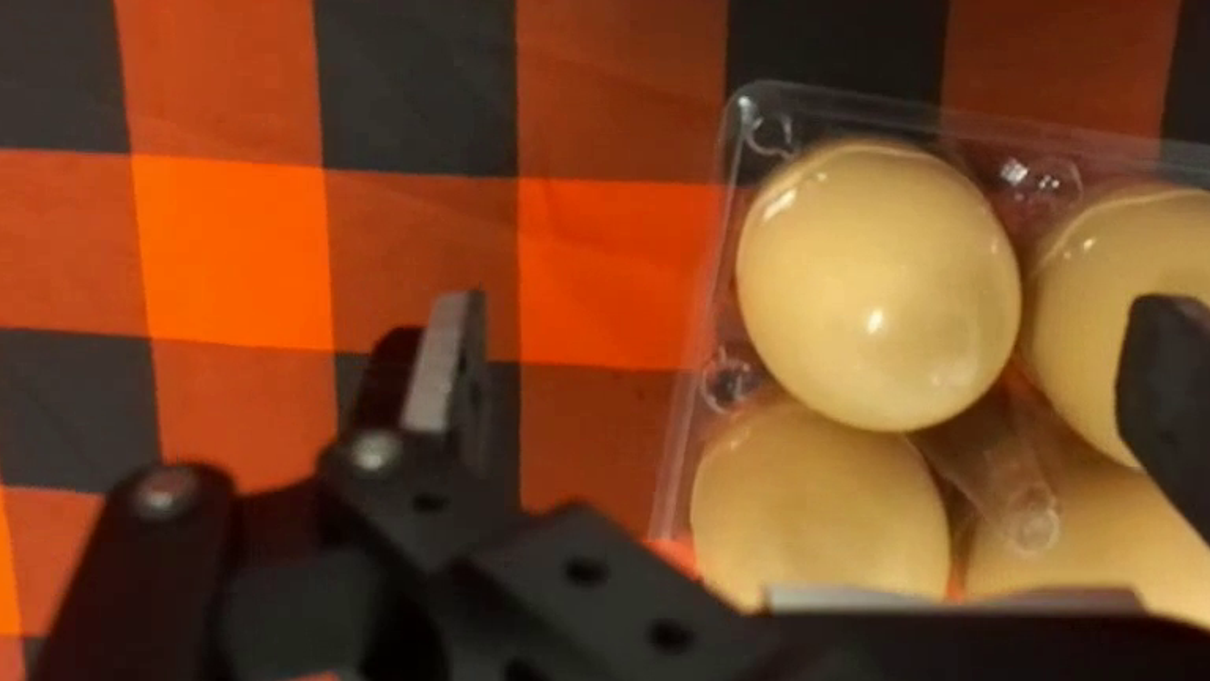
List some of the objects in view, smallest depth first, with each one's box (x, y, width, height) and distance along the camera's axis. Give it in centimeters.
- beige egg: [734, 139, 287, 293]; 17.4 cm
- beige egg: [689, 399, 263, 209]; 19.6 cm

